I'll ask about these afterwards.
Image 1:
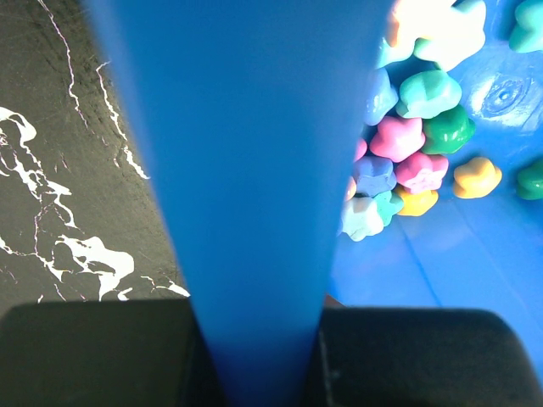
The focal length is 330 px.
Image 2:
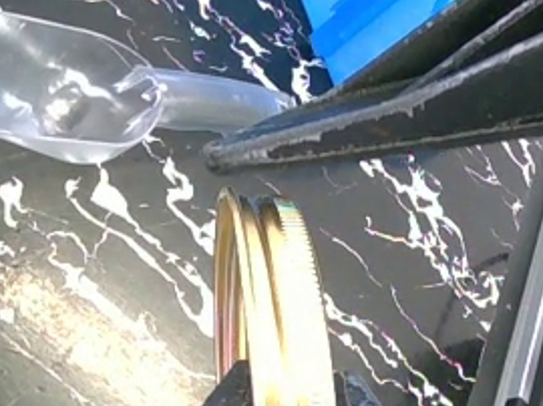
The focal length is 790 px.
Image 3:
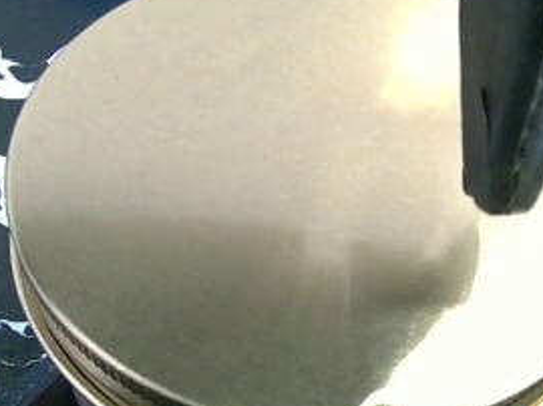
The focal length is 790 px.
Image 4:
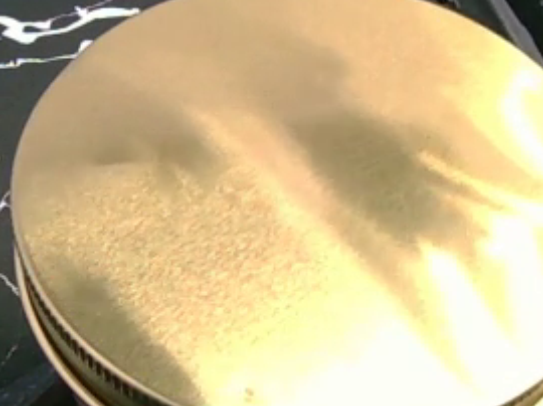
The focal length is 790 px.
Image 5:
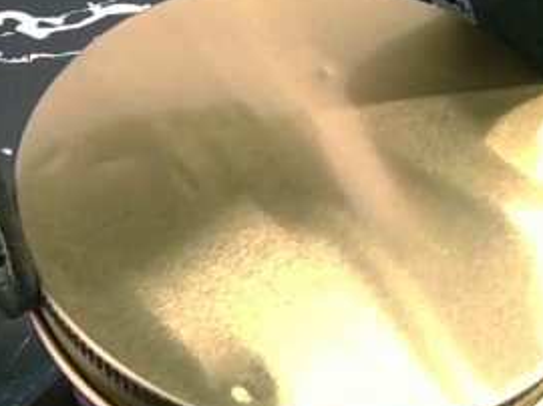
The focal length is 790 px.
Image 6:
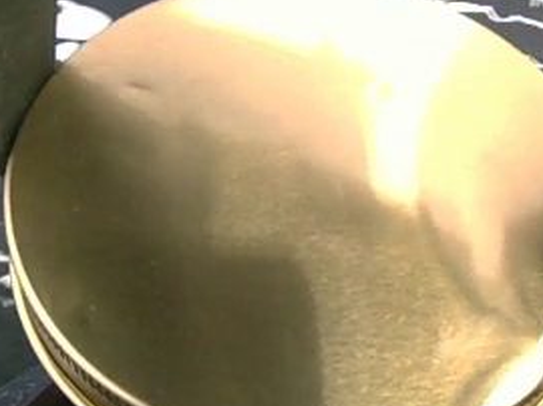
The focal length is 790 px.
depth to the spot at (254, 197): 4.0 inches
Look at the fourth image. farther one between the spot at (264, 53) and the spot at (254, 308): the spot at (264, 53)
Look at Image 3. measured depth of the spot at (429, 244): 3.7 inches
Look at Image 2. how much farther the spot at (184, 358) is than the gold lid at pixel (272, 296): 9.8 inches
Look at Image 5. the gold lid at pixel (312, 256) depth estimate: 3.8 inches
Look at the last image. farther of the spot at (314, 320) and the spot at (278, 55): the spot at (278, 55)
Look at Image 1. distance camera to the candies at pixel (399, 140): 5.5 inches
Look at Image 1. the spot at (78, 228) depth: 6.4 inches
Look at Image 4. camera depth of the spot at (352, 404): 3.3 inches
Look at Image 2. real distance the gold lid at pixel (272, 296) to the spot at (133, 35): 13.3 inches
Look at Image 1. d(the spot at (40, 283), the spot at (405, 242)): 7.6 inches
